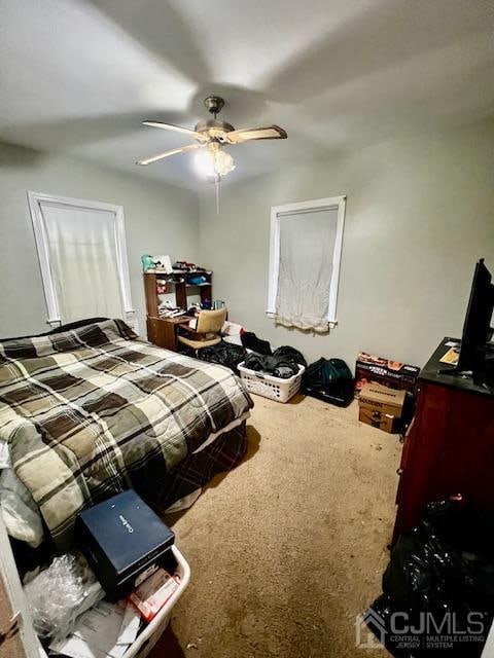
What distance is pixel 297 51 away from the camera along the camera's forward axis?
4.35 ft

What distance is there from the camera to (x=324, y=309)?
2945 mm

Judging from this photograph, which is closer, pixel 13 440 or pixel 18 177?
pixel 13 440

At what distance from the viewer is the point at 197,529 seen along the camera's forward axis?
141 cm

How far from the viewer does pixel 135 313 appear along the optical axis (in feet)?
11.0

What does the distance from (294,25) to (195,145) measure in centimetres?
81

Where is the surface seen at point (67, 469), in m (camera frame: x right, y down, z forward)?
(-0.75, 0.59, 1.07)

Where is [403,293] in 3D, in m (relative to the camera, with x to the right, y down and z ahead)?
(1.49, -0.34, 2.43)

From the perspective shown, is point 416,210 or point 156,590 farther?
point 416,210

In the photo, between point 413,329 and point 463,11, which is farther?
point 413,329

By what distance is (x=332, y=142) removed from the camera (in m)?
2.31

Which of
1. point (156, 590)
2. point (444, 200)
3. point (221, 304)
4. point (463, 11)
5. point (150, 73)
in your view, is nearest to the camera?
point (156, 590)

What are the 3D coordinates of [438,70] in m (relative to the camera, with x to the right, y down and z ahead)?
(1.07, -1.45, 1.43)

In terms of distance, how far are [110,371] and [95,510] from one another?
108 cm

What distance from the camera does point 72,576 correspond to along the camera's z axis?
0.89 m

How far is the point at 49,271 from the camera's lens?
8.50ft

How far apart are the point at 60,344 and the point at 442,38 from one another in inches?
129

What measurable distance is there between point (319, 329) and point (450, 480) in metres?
2.02

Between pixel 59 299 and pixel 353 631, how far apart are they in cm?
331

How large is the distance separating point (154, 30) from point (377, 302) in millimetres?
2519

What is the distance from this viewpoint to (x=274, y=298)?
3.36 meters

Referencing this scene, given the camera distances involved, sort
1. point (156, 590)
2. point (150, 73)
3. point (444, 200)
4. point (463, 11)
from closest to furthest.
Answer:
point (156, 590)
point (463, 11)
point (150, 73)
point (444, 200)

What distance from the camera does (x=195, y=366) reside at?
1966 mm
